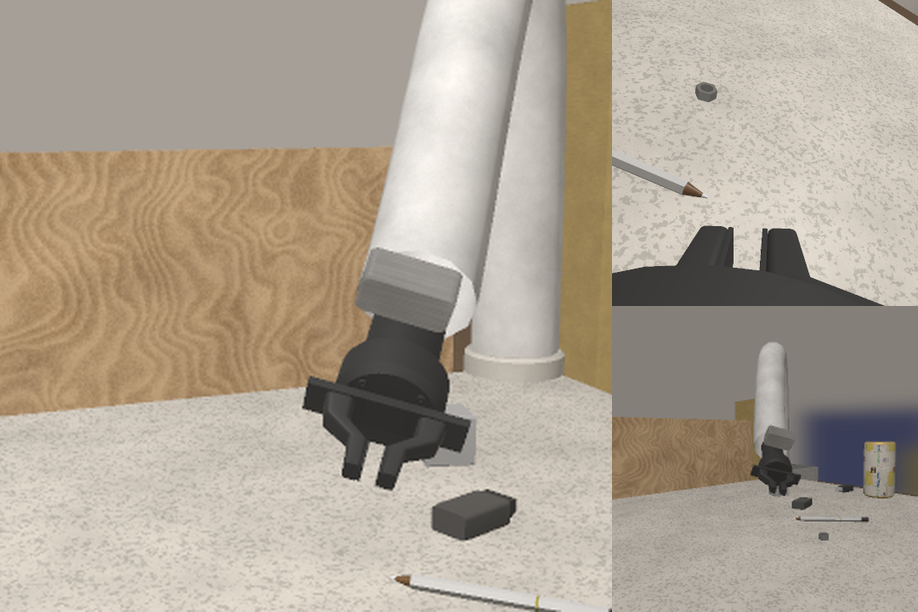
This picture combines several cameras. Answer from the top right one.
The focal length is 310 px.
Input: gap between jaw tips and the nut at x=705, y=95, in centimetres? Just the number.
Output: 13.4
